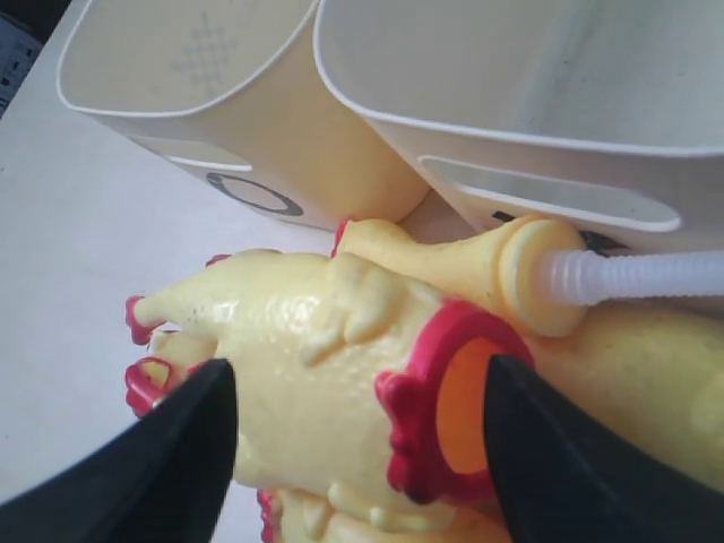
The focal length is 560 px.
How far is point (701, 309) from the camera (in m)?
0.20
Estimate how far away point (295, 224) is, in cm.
37.0
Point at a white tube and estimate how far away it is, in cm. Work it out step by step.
Location: (579, 277)
Edges: (631, 256), (631, 298)
Size in pixels = 298 - 256 = 42 px
Real size ≈ 1.2 cm
Distance from the camera = focal length * real size / size in pixels = 560 * 1.2 / 42 = 16.0 cm
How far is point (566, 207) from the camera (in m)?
0.18
